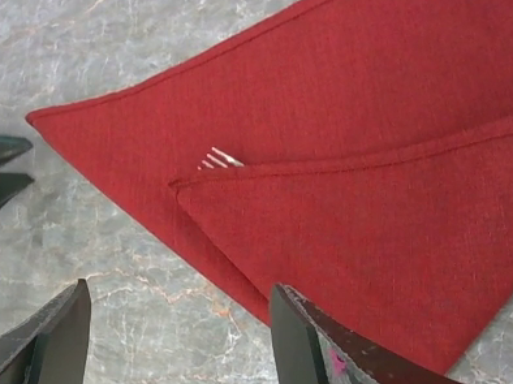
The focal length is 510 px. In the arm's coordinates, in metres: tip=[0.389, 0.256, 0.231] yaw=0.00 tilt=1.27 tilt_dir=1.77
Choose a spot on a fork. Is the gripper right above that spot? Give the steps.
Fork: pixel (216, 159)
Spot straight below the gripper: (368, 354)
Gap right in the picture ≈ -0.098 m
Gap up in the picture ≈ 0.160 m
Picture right, in the arm's axes = (cos(yaw), sin(yaw)) = (cos(0.00), sin(0.00)) = (1.000, 0.000)
Picture up, in the arm's axes = (-sin(yaw), cos(yaw)) = (0.000, 1.000)
Move = gap right × picture right + gap up × picture up = -0.098 × (1.000, 0.000) + 0.160 × (0.000, 1.000) = (-0.098, 0.160) m
Goal = tip + move = (0.389, 0.256) + (-0.098, 0.160) = (0.291, 0.416) m
Distance to move = √((-0.098)² + 0.160²) = 0.188 m
Lined up (within 0.02 m)? 0.188 ≥ 0.02, so no
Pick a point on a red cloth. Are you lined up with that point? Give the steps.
Red cloth: pixel (413, 115)
Spot straight below the gripper: (368, 354)
Gap right in the picture ≈ 0.051 m
Gap up in the picture ≈ 0.150 m
Picture right, in the arm's axes = (cos(yaw), sin(yaw)) = (cos(0.00), sin(0.00)) = (1.000, 0.000)
Picture up, in the arm's axes = (-sin(yaw), cos(yaw)) = (0.000, 1.000)
Move = gap right × picture right + gap up × picture up = 0.051 × (1.000, 0.000) + 0.150 × (0.000, 1.000) = (0.051, 0.150) m
Goal = tip + move = (0.389, 0.256) + (0.051, 0.150) = (0.440, 0.406) m
Distance to move = √(0.051² + 0.150²) = 0.158 m
Lined up (within 0.02 m)? 0.158 ≥ 0.02, so no
